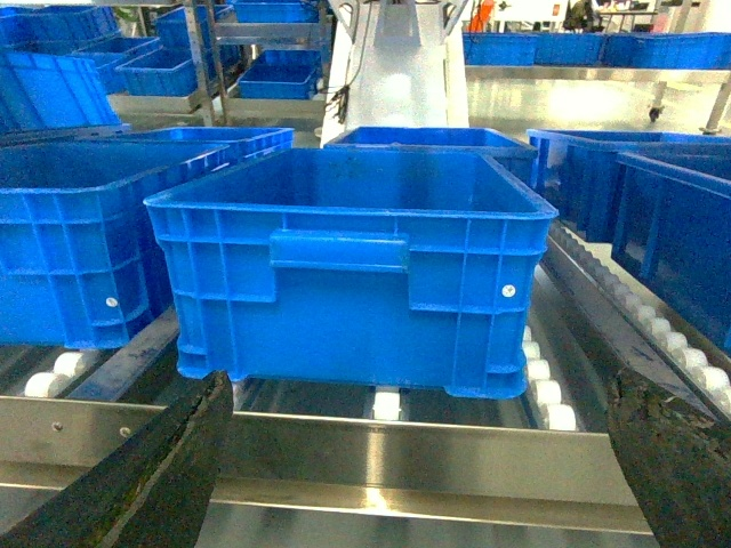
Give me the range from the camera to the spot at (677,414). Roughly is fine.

8 centimeters.

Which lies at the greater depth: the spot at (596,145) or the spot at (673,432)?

The spot at (596,145).

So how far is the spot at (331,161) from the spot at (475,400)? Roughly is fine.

47 centimeters.

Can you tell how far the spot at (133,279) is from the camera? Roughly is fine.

46 centimeters.

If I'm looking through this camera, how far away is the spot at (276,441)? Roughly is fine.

35 centimeters.

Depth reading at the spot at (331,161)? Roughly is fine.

74 centimeters.

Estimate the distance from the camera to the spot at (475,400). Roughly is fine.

42 centimeters.

